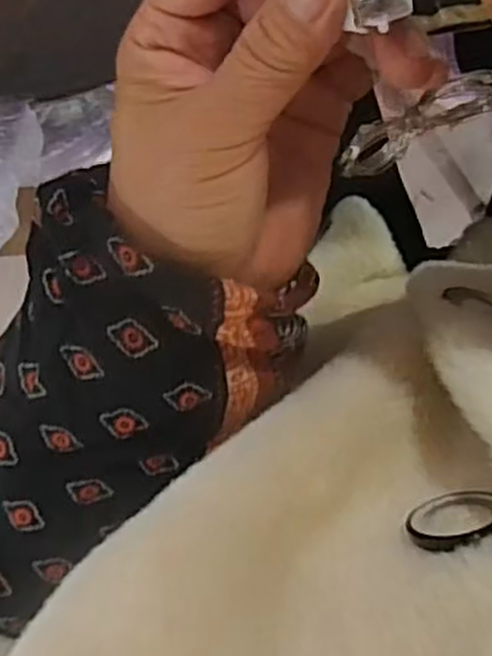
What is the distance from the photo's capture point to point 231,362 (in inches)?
9.53

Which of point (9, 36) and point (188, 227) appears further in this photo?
point (9, 36)

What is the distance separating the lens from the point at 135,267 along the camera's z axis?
0.695 feet

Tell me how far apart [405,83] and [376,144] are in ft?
0.118

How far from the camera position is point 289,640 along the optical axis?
196mm

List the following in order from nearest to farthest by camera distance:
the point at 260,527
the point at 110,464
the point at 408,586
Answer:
1. the point at 408,586
2. the point at 260,527
3. the point at 110,464

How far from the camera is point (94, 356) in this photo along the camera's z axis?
23.2 cm

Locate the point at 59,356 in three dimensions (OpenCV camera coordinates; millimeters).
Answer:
(-57, 8, 237)

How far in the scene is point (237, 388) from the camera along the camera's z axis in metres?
0.246

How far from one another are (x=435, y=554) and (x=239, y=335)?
7.7 cm

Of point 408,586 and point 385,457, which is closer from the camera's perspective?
point 408,586

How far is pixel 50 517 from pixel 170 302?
8.8 centimetres

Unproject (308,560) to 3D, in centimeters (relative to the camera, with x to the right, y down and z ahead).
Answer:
(1.6, 5.8, 21.1)

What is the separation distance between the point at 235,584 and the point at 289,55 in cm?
13.2

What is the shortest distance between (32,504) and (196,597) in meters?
0.083

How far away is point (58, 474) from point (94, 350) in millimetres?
49

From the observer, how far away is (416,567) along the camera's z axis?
7.58 inches

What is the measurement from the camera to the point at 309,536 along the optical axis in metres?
0.217

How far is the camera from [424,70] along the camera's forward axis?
18.8 centimetres

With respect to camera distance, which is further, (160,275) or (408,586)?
(160,275)

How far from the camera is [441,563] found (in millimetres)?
187

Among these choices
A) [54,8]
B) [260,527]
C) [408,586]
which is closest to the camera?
[408,586]

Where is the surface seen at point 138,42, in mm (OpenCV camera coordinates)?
(-32, -84, 216)
